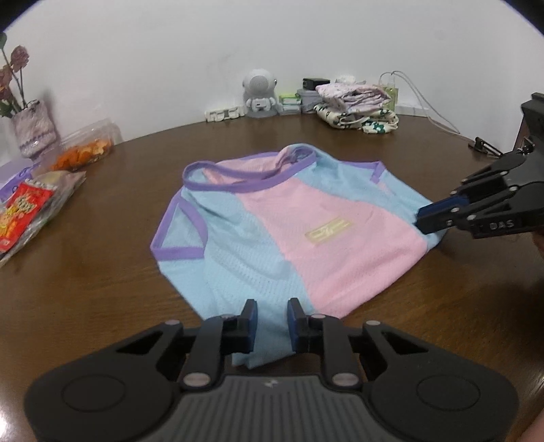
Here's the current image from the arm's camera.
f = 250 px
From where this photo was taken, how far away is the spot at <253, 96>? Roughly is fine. Somewhere near 0.57 m.
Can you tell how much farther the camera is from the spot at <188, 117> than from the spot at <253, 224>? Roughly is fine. Roughly 0.38 m.
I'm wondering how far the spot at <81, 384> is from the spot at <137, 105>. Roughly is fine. Around 0.74 m, point to point.
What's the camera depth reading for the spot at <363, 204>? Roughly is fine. Somewhere near 0.24 m.
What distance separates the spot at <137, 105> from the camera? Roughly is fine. 0.55 m from the camera.
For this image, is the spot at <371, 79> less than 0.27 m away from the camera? No.
